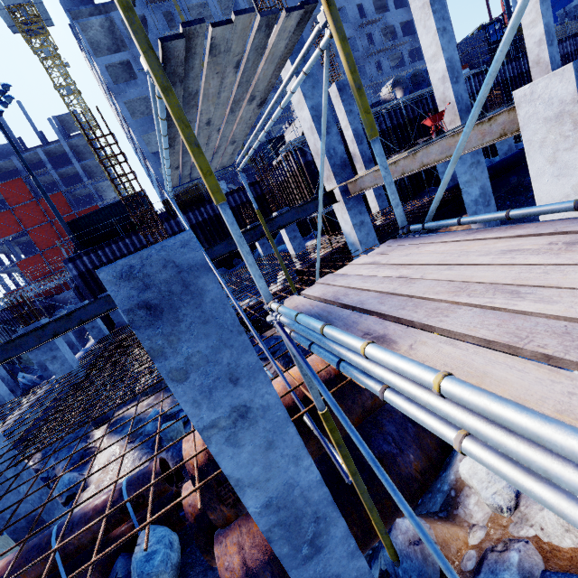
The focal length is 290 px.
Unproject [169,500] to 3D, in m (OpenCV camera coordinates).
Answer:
(-2.33, 4.12, 5.62)

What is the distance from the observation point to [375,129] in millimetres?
2512

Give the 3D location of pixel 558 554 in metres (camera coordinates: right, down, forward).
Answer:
(2.13, 2.09, 2.28)

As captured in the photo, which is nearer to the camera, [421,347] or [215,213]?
[421,347]

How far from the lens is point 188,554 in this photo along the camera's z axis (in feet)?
16.7

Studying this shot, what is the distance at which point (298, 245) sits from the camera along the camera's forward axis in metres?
12.9

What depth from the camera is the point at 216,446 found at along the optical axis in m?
2.07

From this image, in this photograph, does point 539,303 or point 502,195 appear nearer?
point 539,303

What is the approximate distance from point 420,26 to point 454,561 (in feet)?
41.0

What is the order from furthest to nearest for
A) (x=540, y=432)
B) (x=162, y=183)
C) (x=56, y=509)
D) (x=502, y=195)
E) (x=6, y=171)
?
(x=6, y=171) > (x=162, y=183) > (x=502, y=195) > (x=56, y=509) > (x=540, y=432)

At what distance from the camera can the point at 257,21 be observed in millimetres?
2152

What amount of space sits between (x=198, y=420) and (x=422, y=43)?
12.1 m

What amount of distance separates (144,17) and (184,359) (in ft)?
163

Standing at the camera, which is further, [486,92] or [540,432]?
[486,92]

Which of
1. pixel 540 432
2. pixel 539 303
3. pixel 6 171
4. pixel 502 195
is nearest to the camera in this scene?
pixel 540 432

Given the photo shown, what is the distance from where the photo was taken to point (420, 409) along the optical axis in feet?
3.35

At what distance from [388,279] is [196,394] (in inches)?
59.3

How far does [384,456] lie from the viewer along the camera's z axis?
3.95 m

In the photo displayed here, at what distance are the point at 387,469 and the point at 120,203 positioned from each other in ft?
81.3

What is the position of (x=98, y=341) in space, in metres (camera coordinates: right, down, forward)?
(-9.00, 2.50, 13.68)

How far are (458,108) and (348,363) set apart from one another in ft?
35.7

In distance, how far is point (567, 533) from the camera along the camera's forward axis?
2.35 metres

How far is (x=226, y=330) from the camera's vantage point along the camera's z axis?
2.02 meters
